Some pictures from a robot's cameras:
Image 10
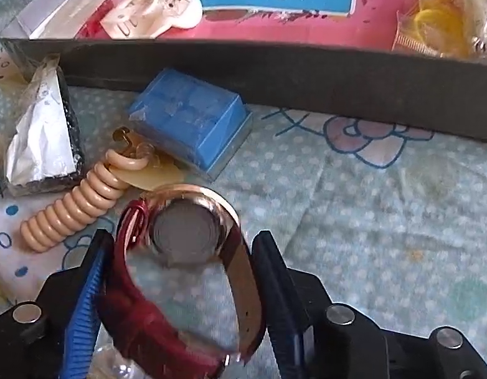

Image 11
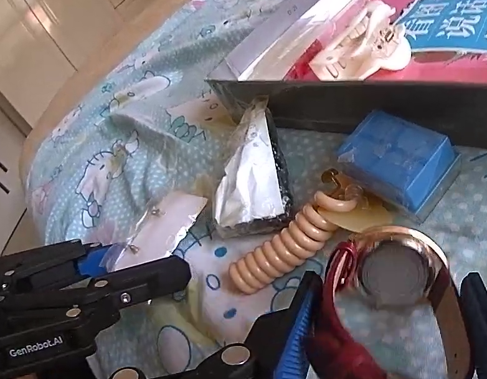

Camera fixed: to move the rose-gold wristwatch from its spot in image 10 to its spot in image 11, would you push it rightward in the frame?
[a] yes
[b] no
a

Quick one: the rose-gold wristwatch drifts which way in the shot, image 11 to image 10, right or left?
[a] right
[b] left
b

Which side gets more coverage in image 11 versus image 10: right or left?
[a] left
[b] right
a

